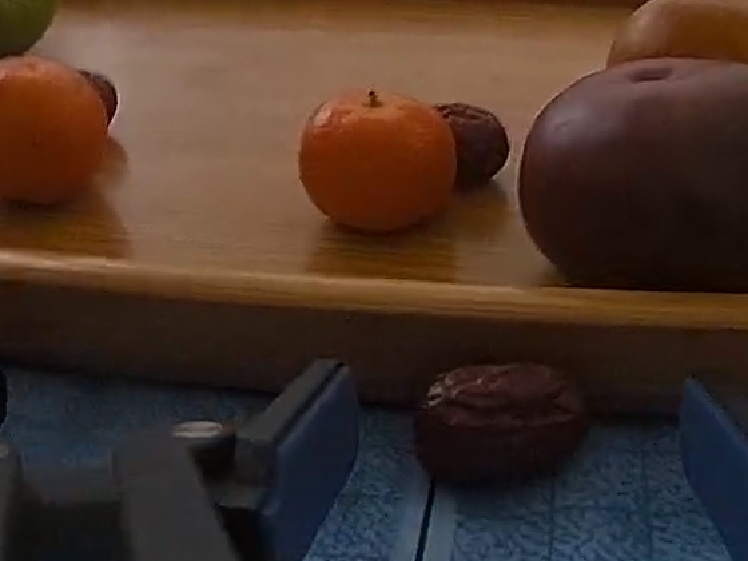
> If someone said the dark fruit at [677, 174] is to the right of the small orange fruit at [373, 155] in this photo, would they be right?
yes
> If the dark fruit at [677, 174] slid into the small orange fruit at [373, 155], which way would the small orange fruit at [373, 155] get knocked from the camera's view, left or right?
left
